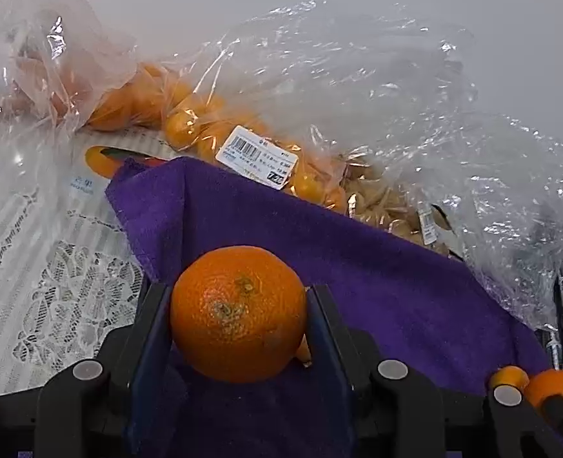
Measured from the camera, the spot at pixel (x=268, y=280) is 0.114 m away.
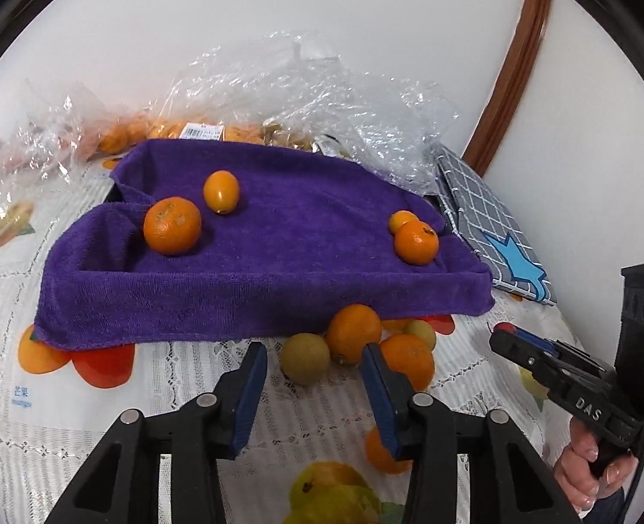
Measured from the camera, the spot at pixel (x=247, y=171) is 0.278 m away.
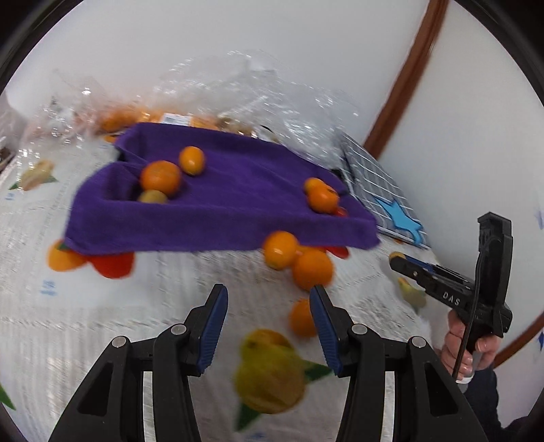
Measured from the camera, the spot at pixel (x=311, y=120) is 0.383 m away.
